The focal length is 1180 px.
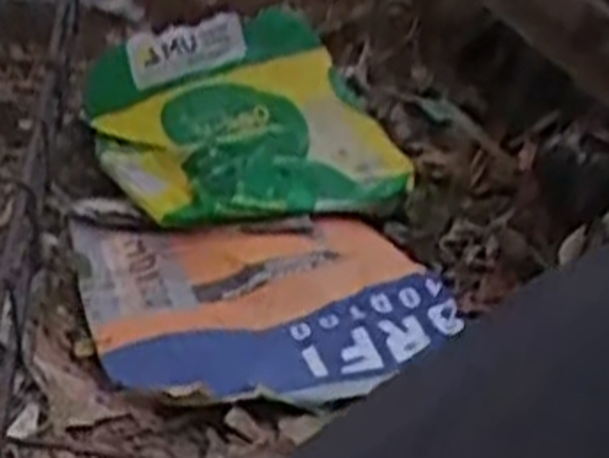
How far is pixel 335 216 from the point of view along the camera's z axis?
1271 millimetres

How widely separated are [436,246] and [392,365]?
0.243 metres

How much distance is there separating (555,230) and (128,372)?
1.431 ft

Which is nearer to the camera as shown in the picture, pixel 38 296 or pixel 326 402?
pixel 326 402

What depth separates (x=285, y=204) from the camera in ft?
4.132

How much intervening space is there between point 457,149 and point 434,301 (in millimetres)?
287

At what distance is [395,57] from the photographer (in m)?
1.549

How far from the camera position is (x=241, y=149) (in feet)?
4.386

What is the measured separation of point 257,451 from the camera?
3.430ft

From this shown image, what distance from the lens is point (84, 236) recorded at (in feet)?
4.319

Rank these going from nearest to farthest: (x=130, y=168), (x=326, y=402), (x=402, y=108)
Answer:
1. (x=326, y=402)
2. (x=130, y=168)
3. (x=402, y=108)

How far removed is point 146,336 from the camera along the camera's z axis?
3.820 ft

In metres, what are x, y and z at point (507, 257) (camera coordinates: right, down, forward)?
(0.210, 0.030, 1.236)

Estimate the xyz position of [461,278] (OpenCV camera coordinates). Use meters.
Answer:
(0.165, 0.053, 1.253)

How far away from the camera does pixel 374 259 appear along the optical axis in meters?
1.273

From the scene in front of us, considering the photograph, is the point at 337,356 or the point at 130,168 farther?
the point at 130,168

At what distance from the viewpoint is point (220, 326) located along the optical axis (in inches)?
46.38

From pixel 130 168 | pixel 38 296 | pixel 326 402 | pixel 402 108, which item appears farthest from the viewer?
pixel 402 108

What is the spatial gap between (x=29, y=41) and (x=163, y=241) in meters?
0.407

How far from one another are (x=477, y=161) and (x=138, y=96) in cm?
42.7

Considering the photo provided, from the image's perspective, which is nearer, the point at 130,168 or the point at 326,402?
the point at 326,402

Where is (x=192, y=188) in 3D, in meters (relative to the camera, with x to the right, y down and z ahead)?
(-0.125, -0.045, 1.312)

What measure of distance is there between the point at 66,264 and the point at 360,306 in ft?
1.120
